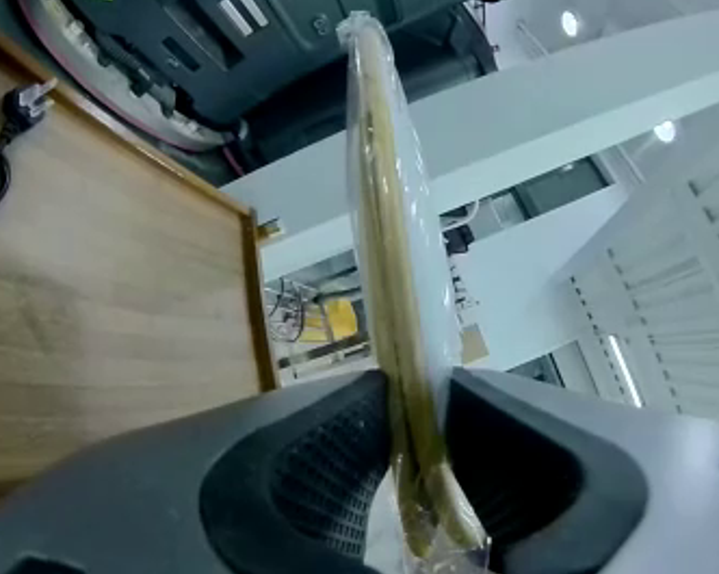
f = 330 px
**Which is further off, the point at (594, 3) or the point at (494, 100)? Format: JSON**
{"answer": "point at (594, 3)"}

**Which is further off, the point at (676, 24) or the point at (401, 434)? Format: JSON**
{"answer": "point at (676, 24)"}

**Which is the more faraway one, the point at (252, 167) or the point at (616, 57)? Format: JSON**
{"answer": "point at (252, 167)"}

